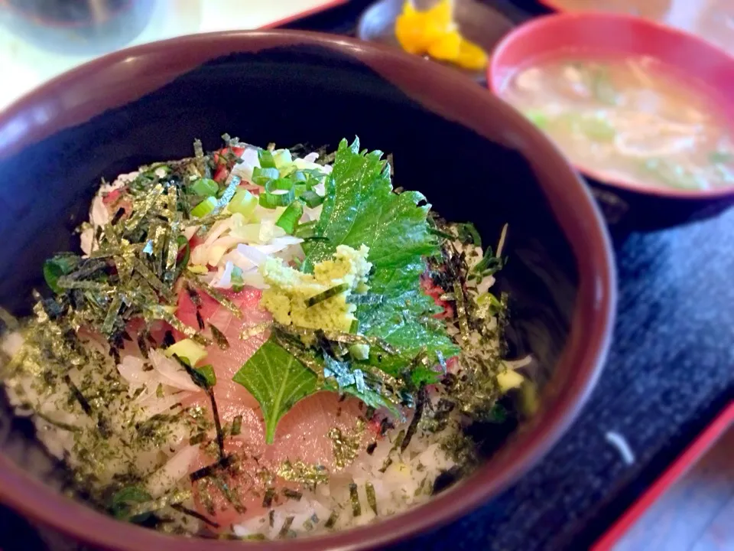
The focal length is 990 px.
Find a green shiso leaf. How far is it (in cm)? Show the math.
Location: (388, 281)
Opposite edges: (271, 441), (381, 152)
Apparent size = √((381 − 271)² + (441 − 152)²) = 309 px
Physical size ≈ 7.5 cm
Distance from the camera = focal length × physical size ÷ apparent size = 990 × 7.5 ÷ 309 = 24.0 cm
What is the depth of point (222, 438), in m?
0.229
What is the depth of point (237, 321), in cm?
23.4
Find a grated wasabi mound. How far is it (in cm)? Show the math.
Location: (316, 290)
Opposite edges: (260, 304), (366, 278)
Apparent size = √((366 − 260)² + (304 − 278)²) = 109 px
Physical size ≈ 2.5 cm
Distance from the camera = focal length × physical size ÷ apparent size = 990 × 2.5 ÷ 109 = 22.7 cm
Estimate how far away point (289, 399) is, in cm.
22.3
